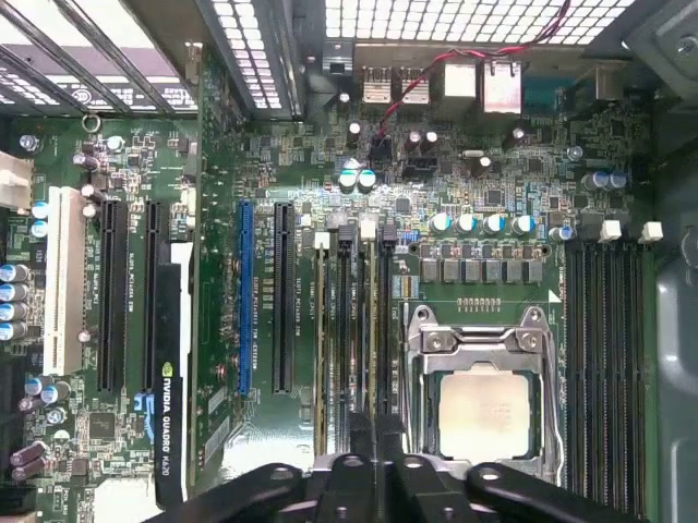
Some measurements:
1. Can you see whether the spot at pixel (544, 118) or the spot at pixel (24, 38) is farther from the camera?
It would be the spot at pixel (544, 118).
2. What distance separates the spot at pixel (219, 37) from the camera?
Depth: 14.2 cm.
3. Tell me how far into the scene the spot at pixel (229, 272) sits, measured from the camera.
17.7 cm.
